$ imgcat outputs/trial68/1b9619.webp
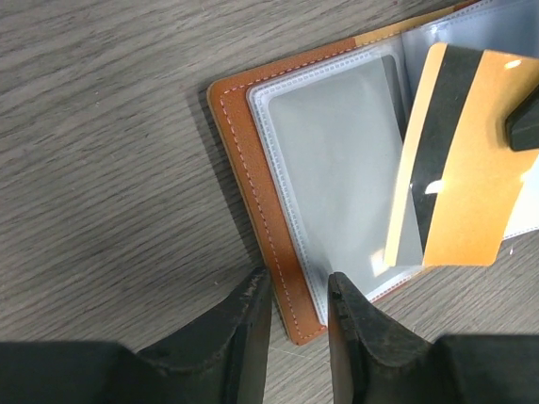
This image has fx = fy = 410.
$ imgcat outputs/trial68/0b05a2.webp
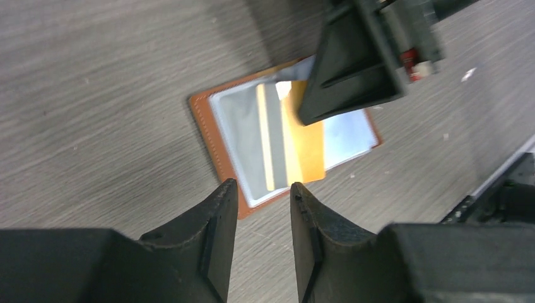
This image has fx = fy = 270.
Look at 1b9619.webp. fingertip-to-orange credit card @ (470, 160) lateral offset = right 6.6 cm
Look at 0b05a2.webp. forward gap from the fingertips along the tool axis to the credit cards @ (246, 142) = 5.7 cm
